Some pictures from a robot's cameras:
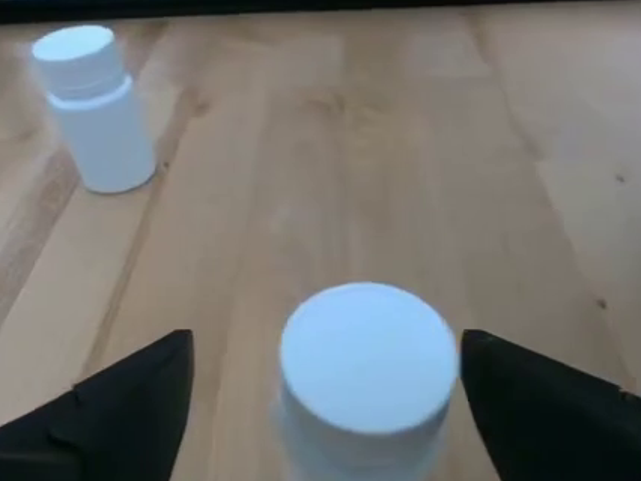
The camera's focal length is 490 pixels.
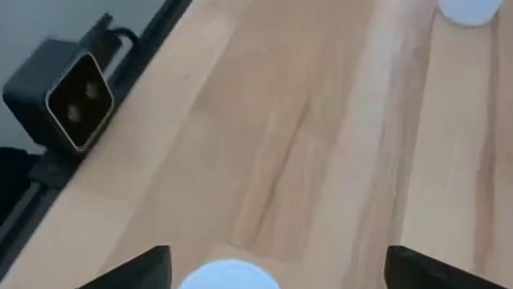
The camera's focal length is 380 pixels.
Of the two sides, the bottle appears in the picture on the right.
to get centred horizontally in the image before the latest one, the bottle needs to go right.
